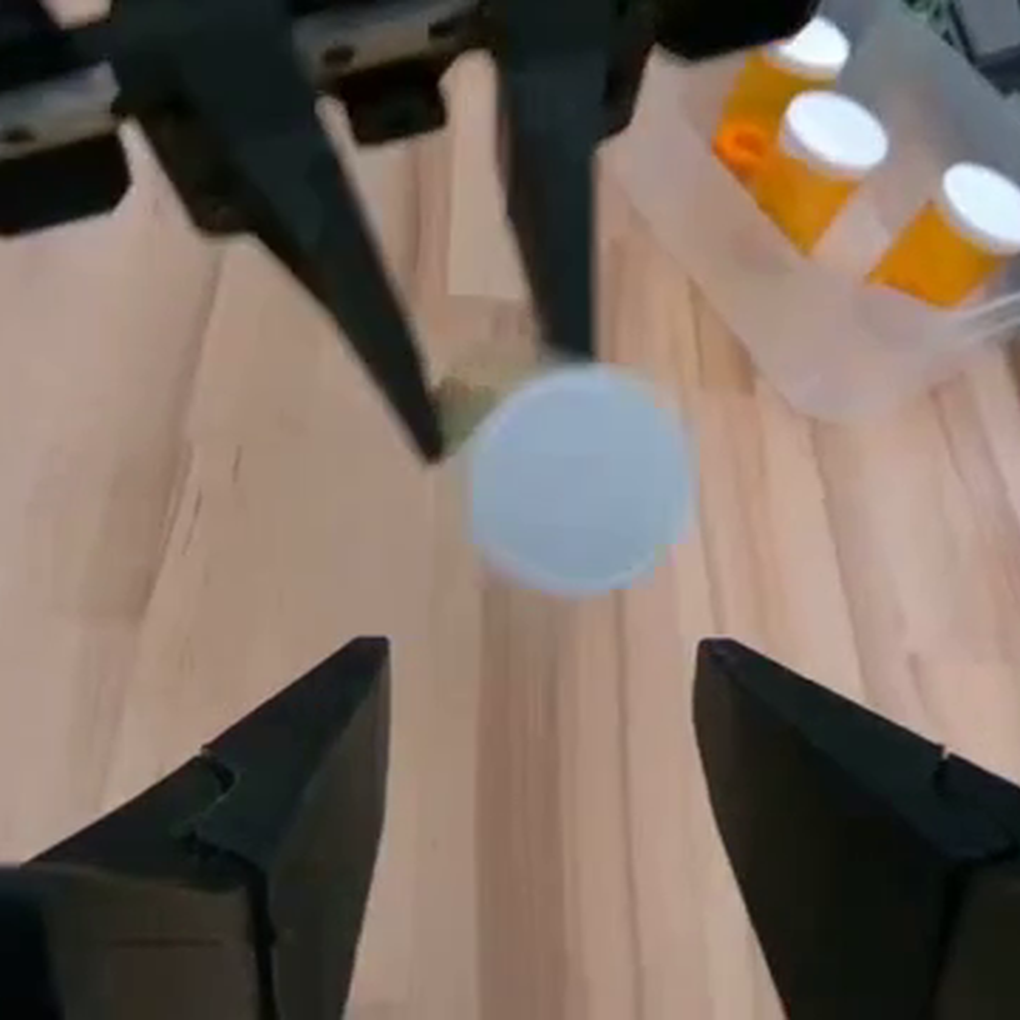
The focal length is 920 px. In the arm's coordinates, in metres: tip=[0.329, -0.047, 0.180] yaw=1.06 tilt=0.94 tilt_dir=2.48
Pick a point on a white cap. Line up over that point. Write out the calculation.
White cap: at (579, 474)
Going straight down, the gripper lands at: (375, 921)
Offset right in the picture ≈ -0.001 m
Offset up in the picture ≈ 0.018 m
Picture right, in the arm's axes = (cos(yaw), sin(yaw)) = (cos(1.06), sin(1.06)) = (0.489, 0.872)
Picture up, in the arm's axes = (-sin(yaw), cos(yaw)) = (-0.872, 0.489)
Move = offset right × picture right + offset up × picture up = -0.001 × (0.489, 0.872) + 0.018 × (-0.872, 0.489) = (-0.016, 0.008) m
New position = tip + move = (0.329, -0.047) + (-0.016, 0.008) = (0.313, -0.039) m
Distance to move = √((-0.016)² + 0.008²) = 0.018 m
Lined up already (within 0.02 m)? 0.018 < 0.02, so yes
